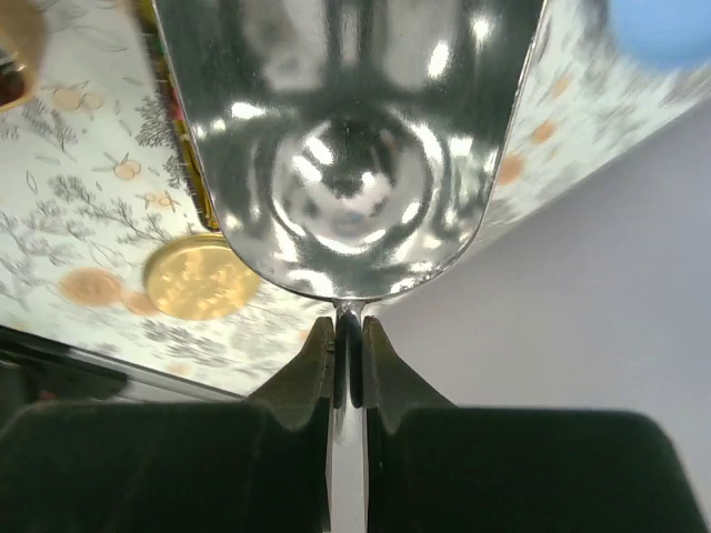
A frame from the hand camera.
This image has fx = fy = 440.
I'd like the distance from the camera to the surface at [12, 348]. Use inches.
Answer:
~13 in
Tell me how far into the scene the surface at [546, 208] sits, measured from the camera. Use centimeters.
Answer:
~44 cm
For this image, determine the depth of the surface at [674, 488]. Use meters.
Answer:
~0.03 m
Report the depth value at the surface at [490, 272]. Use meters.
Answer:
~0.46 m
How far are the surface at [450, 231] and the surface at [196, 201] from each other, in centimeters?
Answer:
~22 cm
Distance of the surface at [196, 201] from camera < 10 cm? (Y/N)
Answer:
N
